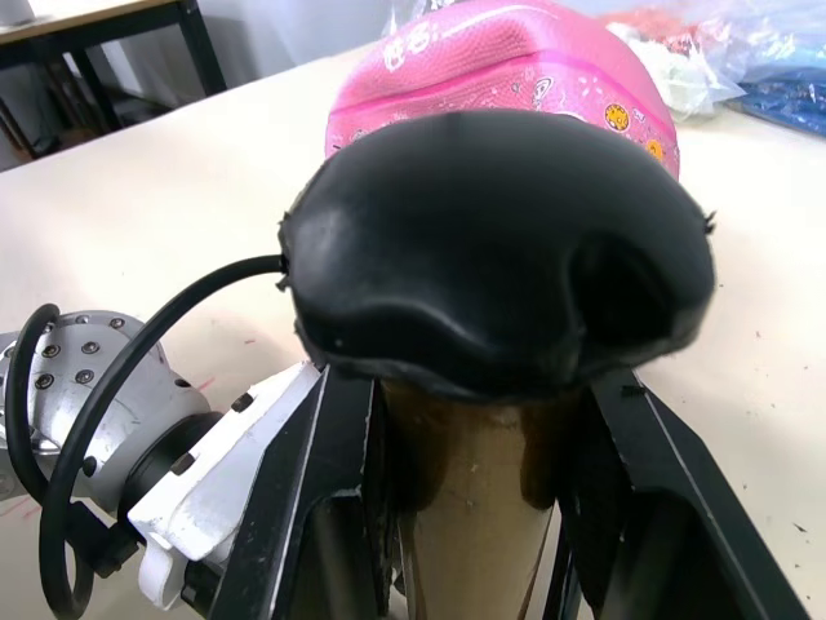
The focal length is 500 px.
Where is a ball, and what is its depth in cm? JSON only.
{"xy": [516, 78], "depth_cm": 16.5}
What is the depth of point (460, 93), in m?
0.17
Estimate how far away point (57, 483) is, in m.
0.13
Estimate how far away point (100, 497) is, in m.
0.16
